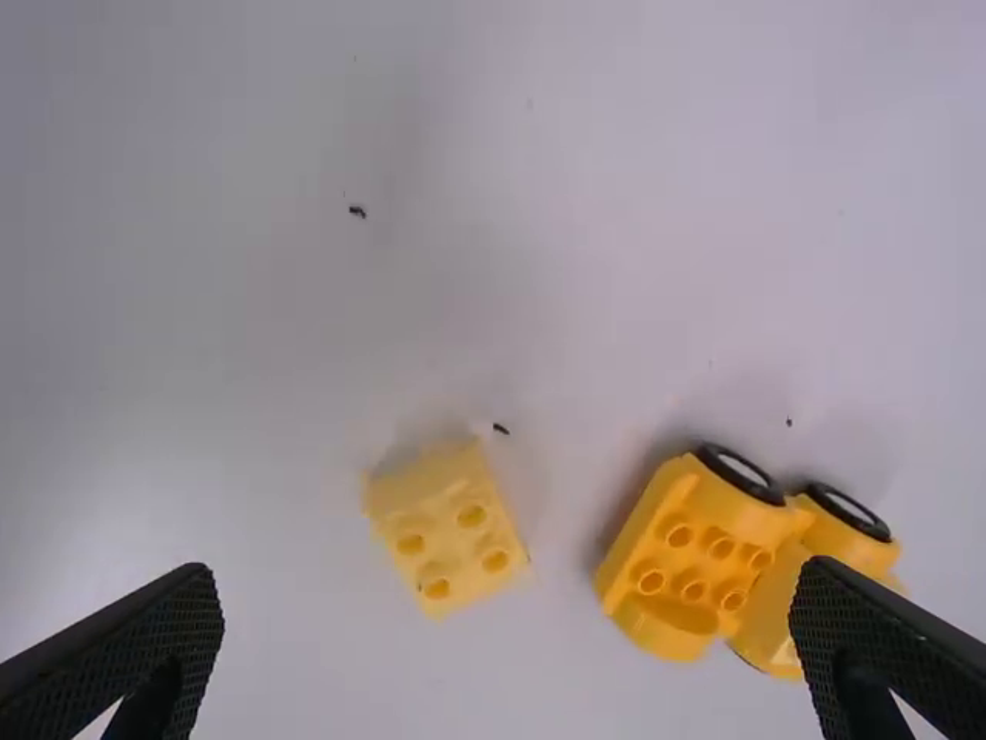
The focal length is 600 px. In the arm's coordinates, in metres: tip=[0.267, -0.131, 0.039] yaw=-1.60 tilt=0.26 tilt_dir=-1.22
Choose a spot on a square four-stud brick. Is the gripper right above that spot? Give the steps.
Square four-stud brick: at (450, 529)
Where the gripper would land: (442, 412)
Offset right in the image ≈ -0.001 m
Offset up in the image ≈ -0.022 m
Image right, in the arm's axes = (cos(yaw), sin(yaw)) = (cos(-1.60), sin(-1.60)) = (-0.029, -1.000)
Image up, in the arm's axes = (-sin(yaw), cos(yaw)) = (1.000, -0.029)
Move = offset right * image right + offset up * image up = -0.001 * (-0.029, -1.000) + (-0.022) * (1.000, -0.029) = (-0.022, 0.002) m
Goal = tip + move = (0.267, -0.131) + (-0.022, 0.002) = (0.245, -0.129) m
Length of the move = sqrt((-0.022)^2 + 0.002^2) = 0.022 m
Lined up (within 0.02 m)? 0.022 >= 0.02, so no
